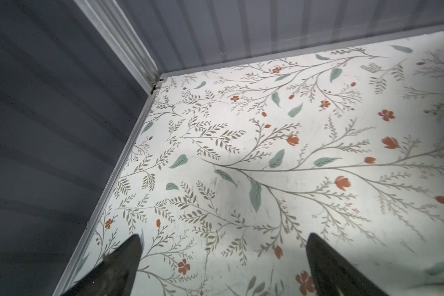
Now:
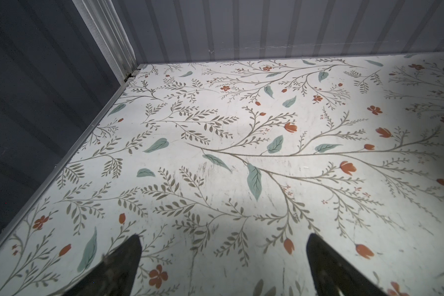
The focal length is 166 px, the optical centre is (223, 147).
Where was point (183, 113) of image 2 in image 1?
[198, 129]
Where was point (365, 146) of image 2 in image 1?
[365, 159]
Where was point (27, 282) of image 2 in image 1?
hidden
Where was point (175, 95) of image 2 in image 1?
[192, 110]
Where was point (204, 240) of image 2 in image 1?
[215, 243]
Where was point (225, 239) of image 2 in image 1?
[230, 243]
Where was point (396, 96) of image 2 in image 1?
[418, 94]
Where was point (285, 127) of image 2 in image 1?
[287, 140]
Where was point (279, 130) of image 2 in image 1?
[282, 143]
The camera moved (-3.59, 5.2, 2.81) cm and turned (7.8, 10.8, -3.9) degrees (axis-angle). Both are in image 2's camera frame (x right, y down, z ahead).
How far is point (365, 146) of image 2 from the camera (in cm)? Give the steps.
In image 1: (365, 159)
Lens distortion: small
With the camera's turn undone = (365, 159) rotated by (-7.8, -10.8, 3.9) degrees = (318, 187)
Shift in x = 318 - 365 = -47 px
Pixels from centre = 318 - 223 = 95 px
Depth = (focal length * move right - pixels from centre * move ahead) / shift = (166 * (-3.59) - 95 * 2.81) / (-47) = (-595.94 - 266.95) / (-47) = -862.89 / (-47) = 18.4 cm
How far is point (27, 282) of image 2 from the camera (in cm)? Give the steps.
In image 1: hidden, so can't triangulate
Depth ~ 13.7 cm
